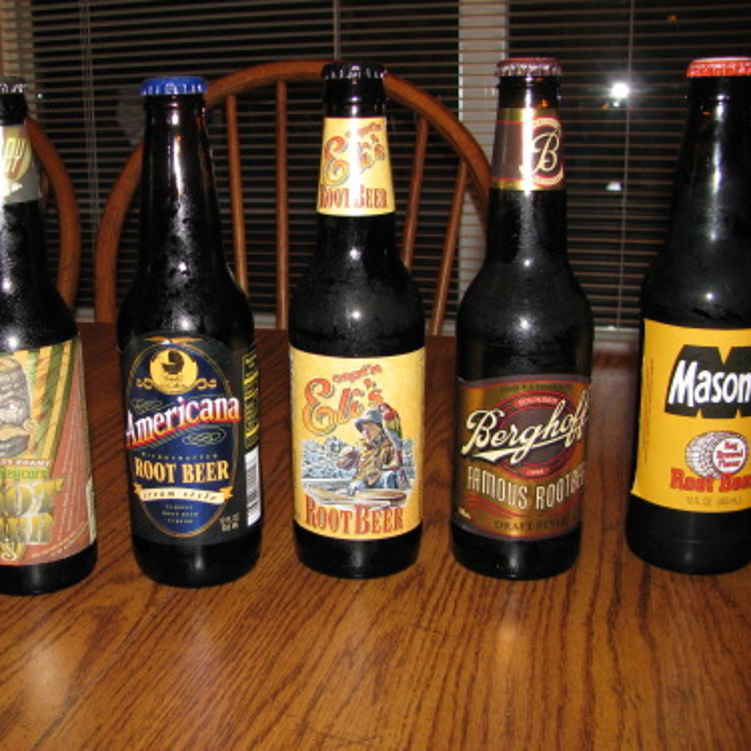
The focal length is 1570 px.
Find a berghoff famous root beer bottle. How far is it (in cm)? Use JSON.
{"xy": [521, 351], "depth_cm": 71.1}
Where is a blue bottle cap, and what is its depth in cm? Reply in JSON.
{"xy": [173, 85], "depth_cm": 69.1}
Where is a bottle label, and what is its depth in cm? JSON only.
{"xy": [23, 453], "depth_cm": 70.1}
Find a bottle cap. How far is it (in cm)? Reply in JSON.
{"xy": [721, 67], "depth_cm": 69.4}
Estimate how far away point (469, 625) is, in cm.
68.9
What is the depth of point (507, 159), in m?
0.714
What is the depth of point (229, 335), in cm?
70.9
